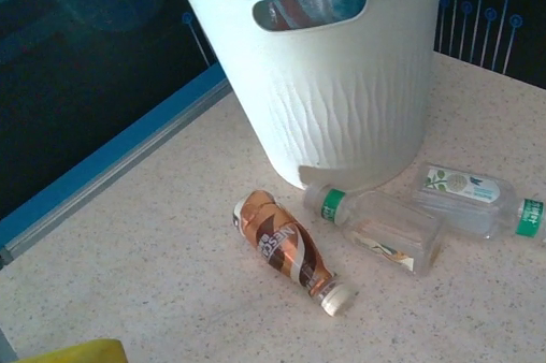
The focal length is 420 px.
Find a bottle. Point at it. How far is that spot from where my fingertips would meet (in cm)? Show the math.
Where the fingertips would meet: pixel (335, 360), depth ~ 9.3 cm
Bottle: pixel (482, 205), depth ~ 43.5 cm
Forward = object depth - fingertip depth = 43.5 - 9.3 = 34.2 cm
Right of the fingertips ~ 15.7 cm
Down from the fingertips ~ -3.3 cm
Total distance = sqrt(forward**2 + right**2 + down**2) = sqrt(34.2**2 + 15.7**2 + (-3.3)**2) = 37.8 cm
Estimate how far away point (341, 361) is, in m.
0.42
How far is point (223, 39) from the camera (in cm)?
37.4
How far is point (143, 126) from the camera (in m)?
0.70
